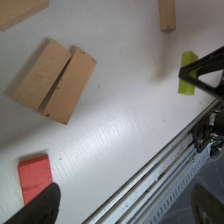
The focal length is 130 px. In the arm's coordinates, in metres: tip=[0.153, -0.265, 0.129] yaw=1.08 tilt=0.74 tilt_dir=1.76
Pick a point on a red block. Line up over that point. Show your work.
Red block: pixel (35, 175)
Going straight down, the gripper lands at: (79, 150)
Error right in the image ≈ -0.052 m
Error up in the image ≈ -0.014 m
Image right, in the arm's axes = (cos(yaw), sin(yaw)) = (cos(1.08), sin(1.08)) = (0.471, 0.882)
Image up, in the arm's axes = (-sin(yaw), cos(yaw)) = (-0.882, 0.471)
Move = error right × image right + error up × image up = -0.052 × (0.471, 0.882) + (-0.014) × (-0.882, 0.471) = (-0.012, -0.052) m
Goal = tip + move = (0.153, -0.265) + (-0.012, -0.052) = (0.141, -0.317) m
Length of the move = √((-0.012)² + (-0.052)²) = 0.053 m
Lined up already (within 0.02 m)? 0.053 ≥ 0.02, so no
